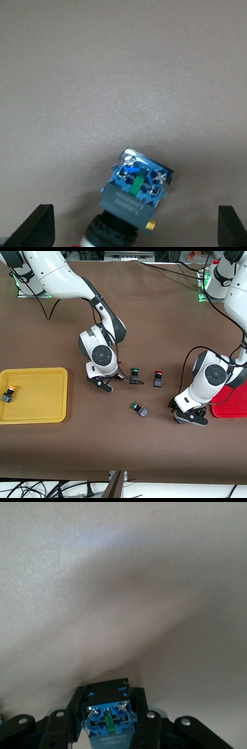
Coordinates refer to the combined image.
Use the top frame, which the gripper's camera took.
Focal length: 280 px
### The gripper should point straight at the red-capped button at (135, 198). How far must it move in each in-plane direction? No need to be exact.
1 millimeter to the left and 6 millimeters up

